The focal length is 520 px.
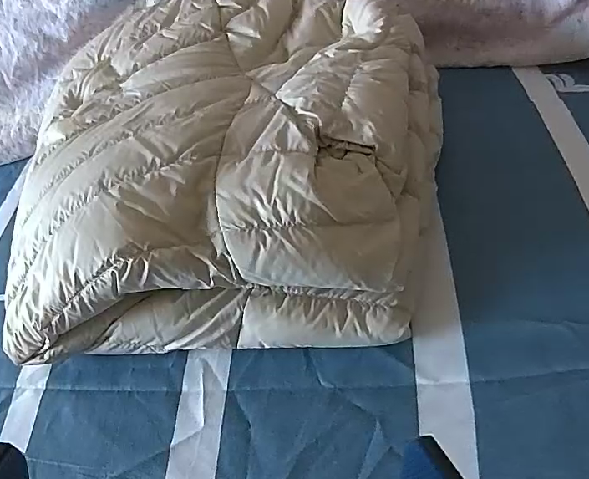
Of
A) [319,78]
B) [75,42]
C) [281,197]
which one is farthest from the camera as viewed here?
[75,42]

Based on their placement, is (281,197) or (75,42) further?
(75,42)

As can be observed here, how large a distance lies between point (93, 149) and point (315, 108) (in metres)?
0.155

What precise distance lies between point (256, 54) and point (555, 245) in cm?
25.2

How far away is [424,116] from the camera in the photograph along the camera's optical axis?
0.351 metres

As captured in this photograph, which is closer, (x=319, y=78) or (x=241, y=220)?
(x=241, y=220)

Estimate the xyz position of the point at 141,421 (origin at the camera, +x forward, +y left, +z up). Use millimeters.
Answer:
(302, 96, -115)

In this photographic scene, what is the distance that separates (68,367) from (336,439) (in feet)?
0.637

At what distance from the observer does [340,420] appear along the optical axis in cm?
28.2

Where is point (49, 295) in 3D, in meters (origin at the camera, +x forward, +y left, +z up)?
(0.286, 0.147, -0.032)

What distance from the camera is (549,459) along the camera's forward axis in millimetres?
241

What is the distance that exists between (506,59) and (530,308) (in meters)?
0.256

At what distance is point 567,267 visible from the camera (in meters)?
0.311

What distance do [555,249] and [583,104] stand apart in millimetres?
170

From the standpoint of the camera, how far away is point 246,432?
0.287 meters

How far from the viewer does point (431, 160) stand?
344 millimetres

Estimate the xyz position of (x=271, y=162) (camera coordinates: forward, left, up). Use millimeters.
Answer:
(275, 12, 41)

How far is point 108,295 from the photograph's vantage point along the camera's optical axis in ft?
0.909

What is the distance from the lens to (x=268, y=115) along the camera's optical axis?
12.01 inches

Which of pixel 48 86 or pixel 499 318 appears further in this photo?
pixel 48 86

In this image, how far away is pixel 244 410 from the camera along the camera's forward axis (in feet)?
0.974

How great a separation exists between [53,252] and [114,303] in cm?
5.2

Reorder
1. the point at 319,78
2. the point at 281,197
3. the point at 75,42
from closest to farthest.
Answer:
the point at 281,197, the point at 319,78, the point at 75,42
